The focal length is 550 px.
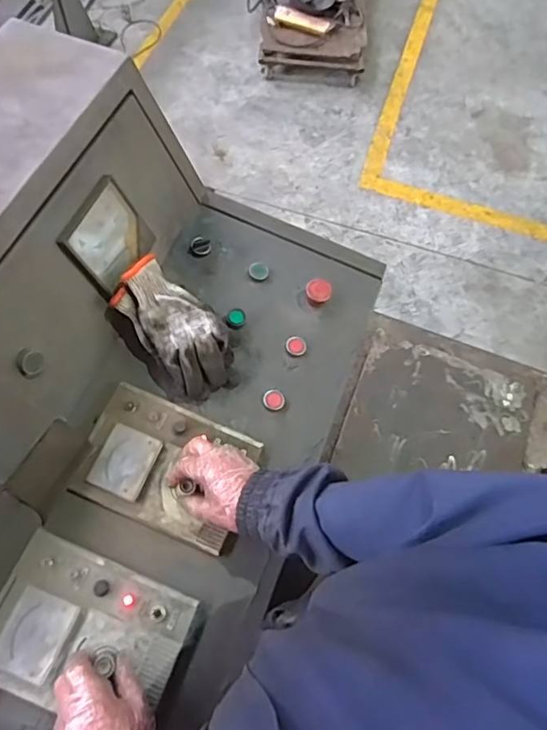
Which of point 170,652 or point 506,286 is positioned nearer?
point 170,652

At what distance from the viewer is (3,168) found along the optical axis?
602 millimetres

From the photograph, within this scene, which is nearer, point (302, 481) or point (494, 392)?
point (302, 481)

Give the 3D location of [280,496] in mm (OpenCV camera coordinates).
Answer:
(7, 136, 582)

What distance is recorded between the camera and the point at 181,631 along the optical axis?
61.6 cm

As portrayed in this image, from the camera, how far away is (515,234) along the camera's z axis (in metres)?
2.603

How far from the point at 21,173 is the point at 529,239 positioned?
2509 mm

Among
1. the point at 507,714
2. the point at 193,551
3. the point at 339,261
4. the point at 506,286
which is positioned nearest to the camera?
the point at 507,714

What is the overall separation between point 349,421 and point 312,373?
0.840m

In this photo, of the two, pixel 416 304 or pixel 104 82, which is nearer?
pixel 104 82

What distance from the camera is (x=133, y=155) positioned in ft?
2.439

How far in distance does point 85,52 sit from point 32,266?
1.024 feet

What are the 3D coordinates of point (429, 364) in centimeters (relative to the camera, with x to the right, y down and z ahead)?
(48.4, -0.5, 171.5)

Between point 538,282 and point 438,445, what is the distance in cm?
135.3

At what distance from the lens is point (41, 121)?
63.9 centimetres

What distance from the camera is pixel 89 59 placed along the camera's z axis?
2.276 feet

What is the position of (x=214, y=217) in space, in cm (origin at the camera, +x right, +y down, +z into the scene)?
(-9.7, -24.3, 88.9)

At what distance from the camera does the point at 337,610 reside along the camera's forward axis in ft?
1.384

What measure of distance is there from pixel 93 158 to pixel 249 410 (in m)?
0.388

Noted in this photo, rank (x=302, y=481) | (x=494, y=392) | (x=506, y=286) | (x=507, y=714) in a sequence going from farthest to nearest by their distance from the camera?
(x=506, y=286) → (x=494, y=392) → (x=302, y=481) → (x=507, y=714)

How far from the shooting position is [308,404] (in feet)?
2.595

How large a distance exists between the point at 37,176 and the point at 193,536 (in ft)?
1.489

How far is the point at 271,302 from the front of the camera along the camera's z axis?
0.843 m
